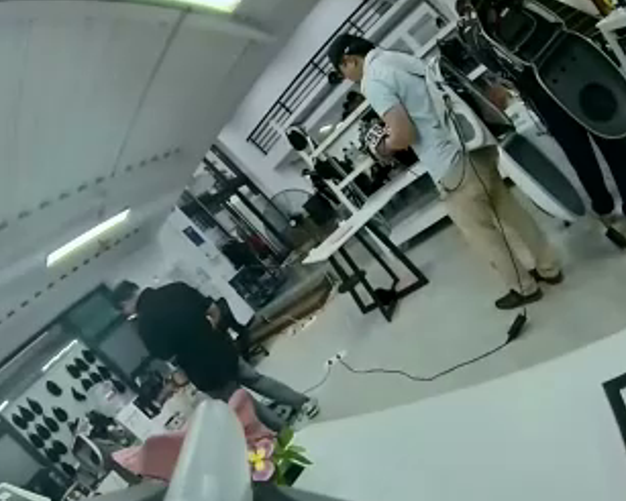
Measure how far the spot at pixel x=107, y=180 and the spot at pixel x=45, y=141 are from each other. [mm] 1236 mm.
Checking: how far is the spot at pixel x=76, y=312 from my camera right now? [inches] 143.1 in.
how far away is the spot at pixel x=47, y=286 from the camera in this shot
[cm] 325.7 cm.
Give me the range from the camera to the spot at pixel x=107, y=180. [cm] 303.0 cm.
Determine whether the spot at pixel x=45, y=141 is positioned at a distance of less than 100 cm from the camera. No.
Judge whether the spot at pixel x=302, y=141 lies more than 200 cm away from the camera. Yes.
